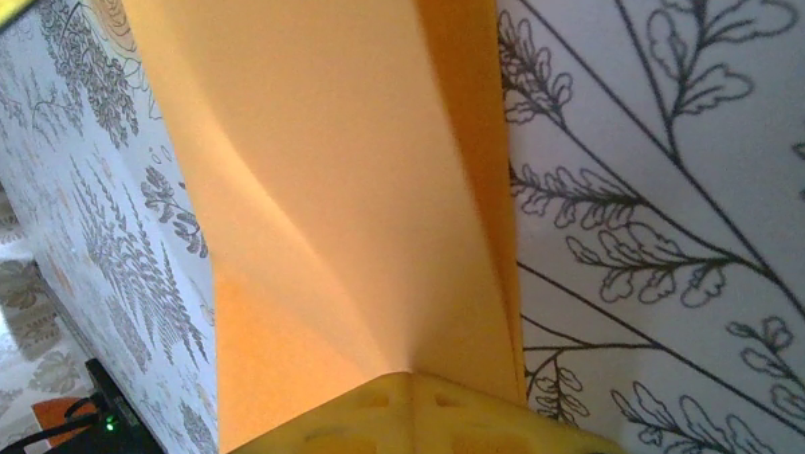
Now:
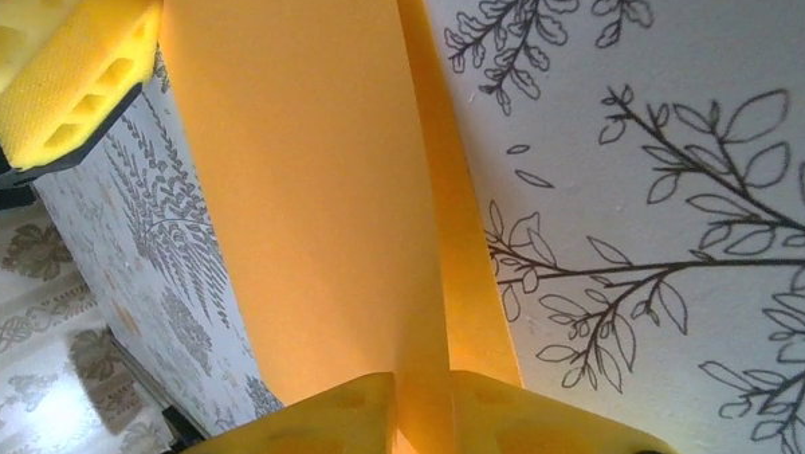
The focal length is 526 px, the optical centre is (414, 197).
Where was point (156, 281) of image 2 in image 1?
[103, 285]
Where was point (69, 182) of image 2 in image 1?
[20, 155]
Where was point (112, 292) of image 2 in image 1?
[48, 249]
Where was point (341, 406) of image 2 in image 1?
on the gripper
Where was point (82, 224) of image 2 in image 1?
[27, 188]
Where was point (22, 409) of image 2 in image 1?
out of view
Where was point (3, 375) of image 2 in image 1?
out of view
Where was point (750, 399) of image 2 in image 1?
out of view
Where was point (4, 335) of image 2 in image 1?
out of view
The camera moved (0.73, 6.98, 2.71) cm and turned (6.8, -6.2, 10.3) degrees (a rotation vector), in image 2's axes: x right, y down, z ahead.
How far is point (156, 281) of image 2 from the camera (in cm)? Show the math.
In image 1: (103, 285)
Lens distortion: small
With the camera's turn undone = (103, 285) rotated by (-6.8, 6.2, -10.3) degrees = (192, 393)
Disparity in y = 393 - 281 = 112 px
Pixels from centre = 393 - 197 = 196 px
Depth = (focal length * move down - pixels from centre * move ahead) / disparity = (526 * 6.98 - 196 * 2.71) / 112 = (3671.48 - 531.16) / 112 = 3140.32 / 112 = 28.0 cm
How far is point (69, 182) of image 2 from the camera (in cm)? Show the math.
In image 1: (20, 155)
Lens distortion: small
With the camera's turn undone = (20, 155) rotated by (-6.8, 6.2, -10.3) degrees = (105, 280)
Disparity in y = 280 - 182 = 98 px
Pixels from centre = 280 - 197 = 83 px
Depth = (focal length * move down - pixels from centre * move ahead) / disparity = (526 * 6.98 - 83 * 2.71) / 98 = (3671.48 - 224.93) / 98 = 3446.55 / 98 = 35.2 cm
